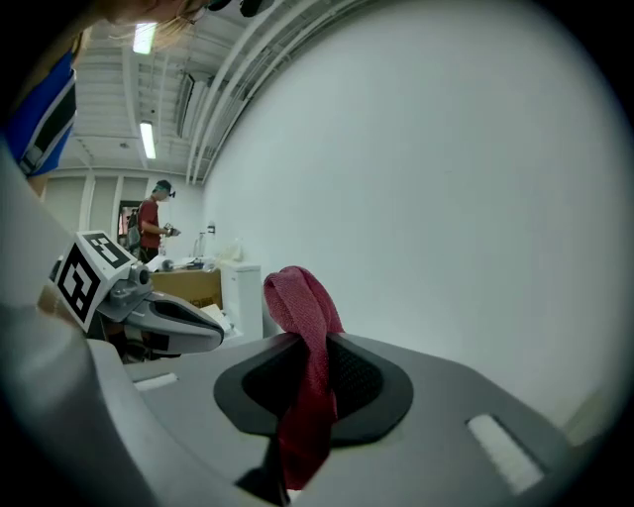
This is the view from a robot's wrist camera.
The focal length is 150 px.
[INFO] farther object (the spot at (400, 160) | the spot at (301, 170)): spot at (301, 170)
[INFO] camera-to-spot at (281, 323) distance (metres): 0.11
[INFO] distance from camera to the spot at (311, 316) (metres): 0.10
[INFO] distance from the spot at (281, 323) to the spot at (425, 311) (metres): 0.41
